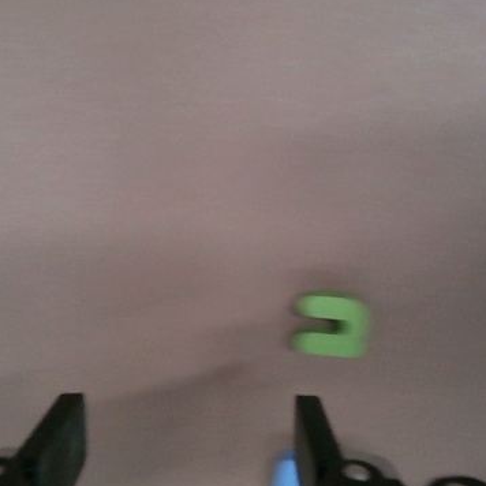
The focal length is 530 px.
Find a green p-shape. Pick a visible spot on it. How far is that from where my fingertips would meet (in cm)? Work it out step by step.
Where the fingertips would meet: pixel (188, 437), depth ≈ 16.4 cm
Green p-shape: pixel (346, 313), depth ≈ 19.8 cm
Ahead = object depth - fingertip depth = 19.8 - 16.4 = 3.4 cm
Right of the fingertips ≈ 5.7 cm
Down from the fingertips ≈ -3.4 cm
Total distance = √(ahead² + right² + down²) = √(3.4² + 5.7² + (-3.4)²) = 7.5 cm
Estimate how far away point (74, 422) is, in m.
0.148
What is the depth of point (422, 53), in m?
0.191
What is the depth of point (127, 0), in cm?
18.8
